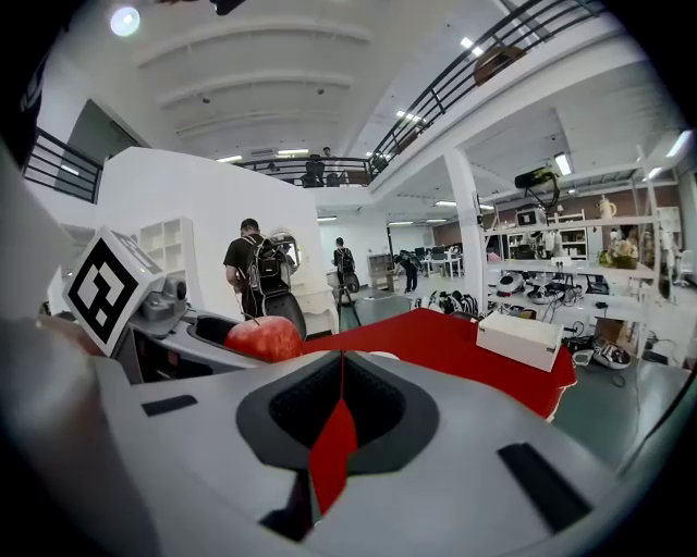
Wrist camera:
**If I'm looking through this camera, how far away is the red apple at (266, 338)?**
roughly 13.2 cm

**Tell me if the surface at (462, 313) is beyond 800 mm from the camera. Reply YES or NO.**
YES

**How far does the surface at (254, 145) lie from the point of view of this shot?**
roughly 487.6 cm

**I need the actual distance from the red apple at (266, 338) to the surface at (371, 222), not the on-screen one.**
roughly 551.6 cm

